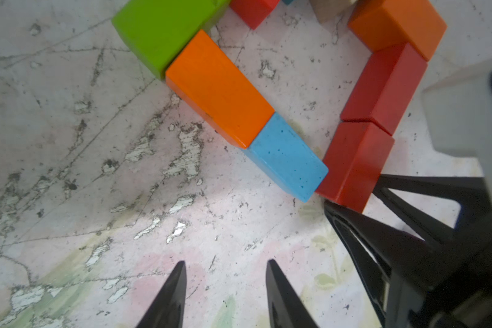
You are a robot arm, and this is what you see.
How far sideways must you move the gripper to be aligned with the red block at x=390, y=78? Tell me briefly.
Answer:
Just about 117 mm right.
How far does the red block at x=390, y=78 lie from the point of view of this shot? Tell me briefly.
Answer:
147 mm or so.
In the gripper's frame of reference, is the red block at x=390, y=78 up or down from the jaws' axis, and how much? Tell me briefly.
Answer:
I'd say 69 mm up.
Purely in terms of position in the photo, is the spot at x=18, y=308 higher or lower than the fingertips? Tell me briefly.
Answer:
The spot at x=18, y=308 is lower in the photo.
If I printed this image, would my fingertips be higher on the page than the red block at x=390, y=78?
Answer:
No.
